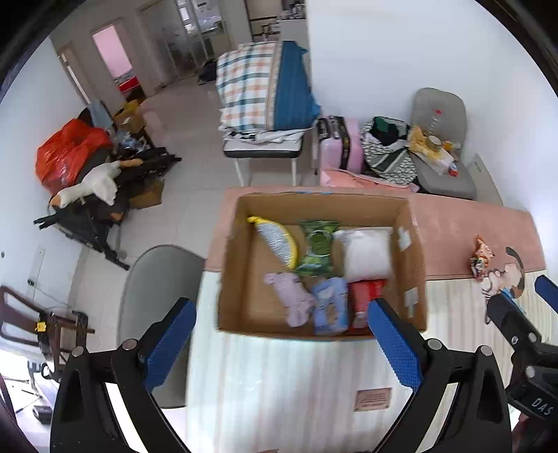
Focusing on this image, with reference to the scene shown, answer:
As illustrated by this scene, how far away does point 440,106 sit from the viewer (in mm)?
743

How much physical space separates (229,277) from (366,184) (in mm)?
865

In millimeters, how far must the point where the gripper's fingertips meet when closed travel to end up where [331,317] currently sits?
239

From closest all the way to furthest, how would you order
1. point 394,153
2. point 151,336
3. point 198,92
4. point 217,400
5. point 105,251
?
point 151,336, point 217,400, point 394,153, point 105,251, point 198,92

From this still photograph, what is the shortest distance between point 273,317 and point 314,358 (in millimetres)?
111

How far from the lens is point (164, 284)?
0.392 meters

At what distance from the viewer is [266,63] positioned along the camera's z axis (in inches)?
32.72

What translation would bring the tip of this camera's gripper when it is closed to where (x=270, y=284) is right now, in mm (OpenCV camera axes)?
(-18, 60, 288)

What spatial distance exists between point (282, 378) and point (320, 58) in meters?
1.229

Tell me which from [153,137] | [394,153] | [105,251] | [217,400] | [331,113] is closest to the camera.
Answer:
[217,400]

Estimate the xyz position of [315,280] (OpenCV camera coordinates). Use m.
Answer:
(0.070, 0.087, 0.414)

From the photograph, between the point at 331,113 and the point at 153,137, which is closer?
the point at 331,113

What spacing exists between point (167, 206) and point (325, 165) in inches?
47.94

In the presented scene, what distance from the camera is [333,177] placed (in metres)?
0.992

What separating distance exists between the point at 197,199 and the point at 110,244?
0.911 metres

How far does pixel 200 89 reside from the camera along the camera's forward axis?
101.07 inches

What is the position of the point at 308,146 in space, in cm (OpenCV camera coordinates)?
(23.0, -71.9, 159.4)

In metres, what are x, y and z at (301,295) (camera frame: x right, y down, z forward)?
(0.038, 0.103, 0.366)

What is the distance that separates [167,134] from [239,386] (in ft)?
8.341

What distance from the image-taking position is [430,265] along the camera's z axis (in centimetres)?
39.9

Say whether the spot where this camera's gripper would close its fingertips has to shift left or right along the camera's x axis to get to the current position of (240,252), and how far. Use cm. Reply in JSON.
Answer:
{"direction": "left", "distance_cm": 7.6}

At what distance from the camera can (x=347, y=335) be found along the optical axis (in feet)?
1.158

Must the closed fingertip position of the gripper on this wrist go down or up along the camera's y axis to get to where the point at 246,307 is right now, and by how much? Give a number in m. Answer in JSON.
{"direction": "down", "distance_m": 0.104}

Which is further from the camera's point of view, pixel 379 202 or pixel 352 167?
pixel 352 167

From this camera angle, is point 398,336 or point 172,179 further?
point 172,179

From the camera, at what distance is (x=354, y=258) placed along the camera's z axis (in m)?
0.372

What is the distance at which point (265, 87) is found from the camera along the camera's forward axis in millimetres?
877
